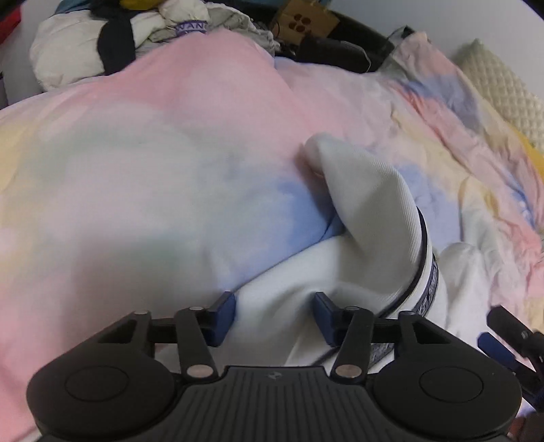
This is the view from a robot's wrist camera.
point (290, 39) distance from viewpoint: 1150 mm
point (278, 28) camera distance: 1091 mm
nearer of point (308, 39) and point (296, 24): point (308, 39)
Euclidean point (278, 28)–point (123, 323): 1586 mm
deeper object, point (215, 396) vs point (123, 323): point (123, 323)
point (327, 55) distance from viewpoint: 800 mm
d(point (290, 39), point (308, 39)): 536 mm
